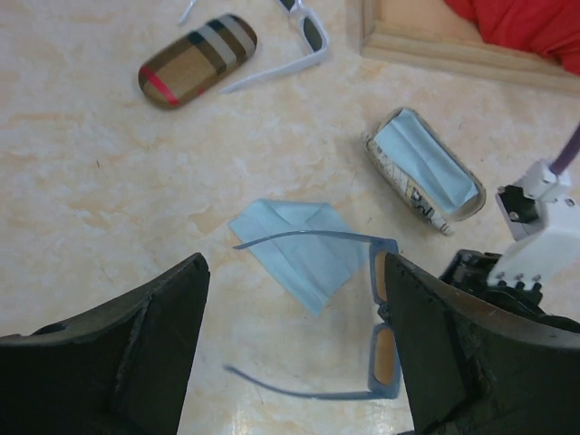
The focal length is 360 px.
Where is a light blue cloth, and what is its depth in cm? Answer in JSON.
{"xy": [403, 140], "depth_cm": 44.5}
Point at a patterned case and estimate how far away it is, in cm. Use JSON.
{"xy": [188, 67], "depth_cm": 40.3}
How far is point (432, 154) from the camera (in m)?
0.430
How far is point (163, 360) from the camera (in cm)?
10.0
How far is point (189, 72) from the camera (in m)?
0.404
